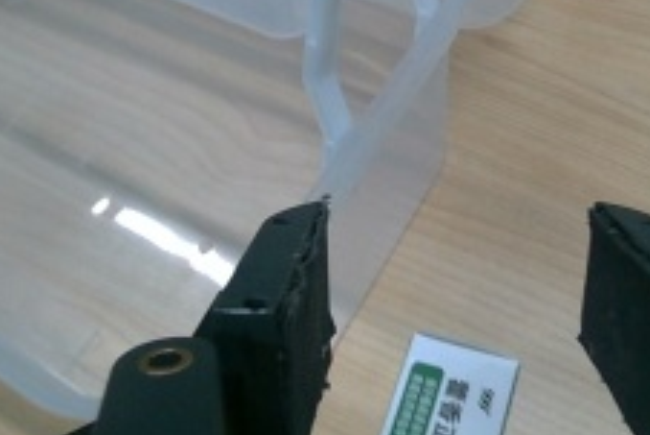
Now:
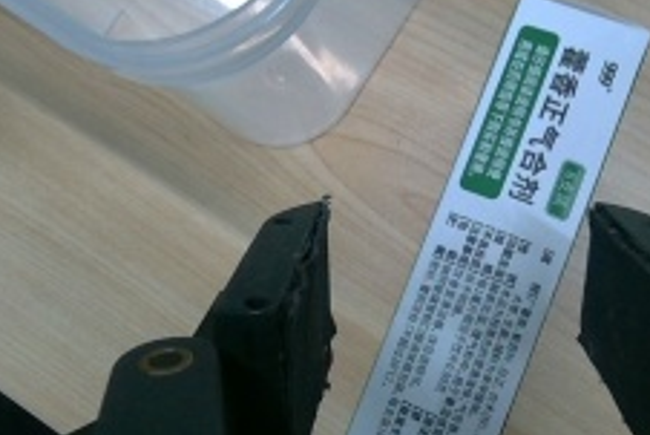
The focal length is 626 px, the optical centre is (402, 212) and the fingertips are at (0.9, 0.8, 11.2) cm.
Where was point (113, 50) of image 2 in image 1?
[71, 400]
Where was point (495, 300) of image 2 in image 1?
out of view
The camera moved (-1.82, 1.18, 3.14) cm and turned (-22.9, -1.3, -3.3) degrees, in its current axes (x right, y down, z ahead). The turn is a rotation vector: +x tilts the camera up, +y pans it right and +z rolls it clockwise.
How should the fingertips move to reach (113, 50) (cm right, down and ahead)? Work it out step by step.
Same point in image 1: (71, 400)
Lens distortion: small
With the camera's turn undone = (71, 400) rotated by (22.9, 1.3, 3.3) degrees = (96, 126)
Disparity in y = 126 − 50 = 76 px
Pixels from centre = 126 − 212 = -86 px
Depth = (focal length × move down − pixels from centre × move ahead) ÷ disparity = (626 × 1.18 − (-86) × 3.14) ÷ 76 = (738.68 − (-270.04)) ÷ 76 = 1008.72 ÷ 76 = 13.3 cm
Right of the camera = (x − centre x) × depth ÷ focal length = (113 − 402) × 13.3 ÷ 626 = -6.1 cm
Down from the camera = (y − centre y) × depth ÷ focal length = (50 − 212) × 13.3 ÷ 626 = -3.4 cm
Offset = (right, down, depth) − fingertips = (-6.1, -3.4, 13.3) − (0.9, 0.8, 11.2) = (-7.0, -4.2, 2.1) cm
Would closing now pinch that exact spot? no
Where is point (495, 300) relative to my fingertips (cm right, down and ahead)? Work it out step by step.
Same point in image 1: out of view, so can't triangulate
Estimated depth ≈ 12.4 cm
Right of the camera = (x − centre x) × depth ÷ focal length = (495 − 402) × 12.4 ÷ 626 = 1.8 cm
Down from the camera = (y − centre y) × depth ÷ focal length = (300 − 212) × 12.4 ÷ 626 = 1.7 cm
Offset = (right, down, depth) − fingertips = (1.8, 1.7, 12.4) − (0.9, 0.8, 11.2) = (0.9, 0.9, 1.2) cm
Would closing now pinch that exact spot? maybe
